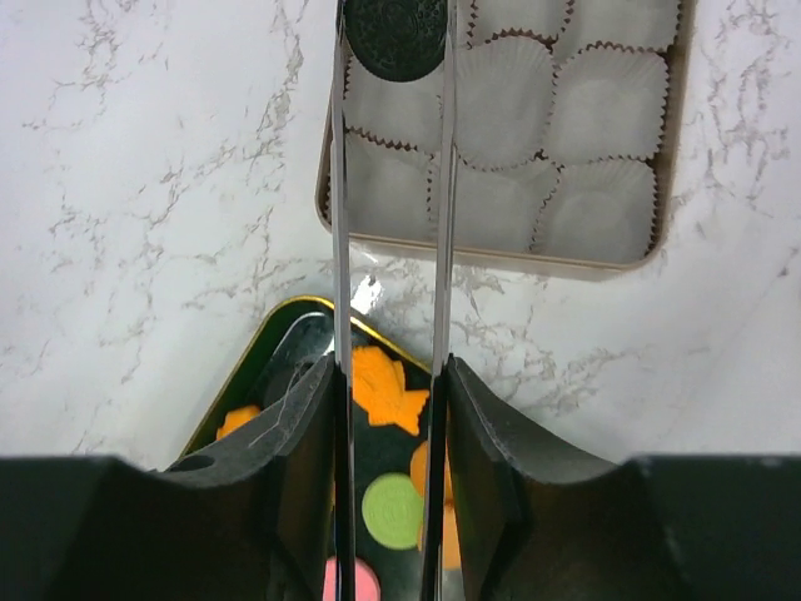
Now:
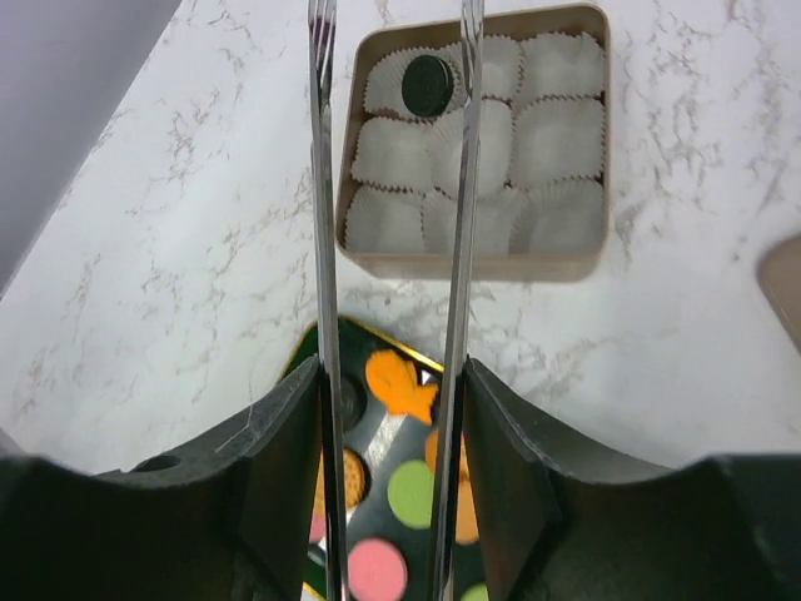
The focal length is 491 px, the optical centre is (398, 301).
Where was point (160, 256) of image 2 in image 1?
[75, 191]
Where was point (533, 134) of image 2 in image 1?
[577, 92]
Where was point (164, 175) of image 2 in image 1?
[76, 80]
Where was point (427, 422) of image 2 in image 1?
[413, 432]
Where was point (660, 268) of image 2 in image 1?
[698, 275]
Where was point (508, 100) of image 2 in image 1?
[549, 41]
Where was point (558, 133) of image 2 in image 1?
[608, 95]
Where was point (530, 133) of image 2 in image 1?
[572, 90]
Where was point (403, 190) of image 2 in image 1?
[406, 147]
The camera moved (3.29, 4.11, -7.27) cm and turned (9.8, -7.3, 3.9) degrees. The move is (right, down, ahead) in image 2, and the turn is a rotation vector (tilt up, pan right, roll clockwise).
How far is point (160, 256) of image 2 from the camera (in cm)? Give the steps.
In image 1: (75, 191)
Lens distortion: small
With the camera's turn undone = (75, 191) rotated by (-9.8, 7.3, -3.9) degrees = (160, 299)
Shift in y = 299 - 256 = 43 px
Pixels from centre = 299 - 301 = -2 px
Depth = (focal length * move down - pixels from centre * move ahead) / shift = (491 * 4.11 - (-2) * (-7.27)) / 43 = (2018.01 - 14.54) / 43 = 2003.47 / 43 = 46.6 cm
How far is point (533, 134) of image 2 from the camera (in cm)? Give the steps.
In image 1: (577, 92)
Lens distortion: small
With the camera's turn undone = (577, 92) rotated by (-9.8, 7.3, -3.9) degrees = (626, 164)
Shift in x = 626 - 533 = 93 px
Pixels from centre = 626 - 398 = 228 px
Depth = (focal length * move right - pixels from centre * move ahead) / shift = (491 * 3.29 - 228 * (-7.27)) / 93 = (1615.39 - (-1657.56)) / 93 = 3272.95 / 93 = 35.2 cm
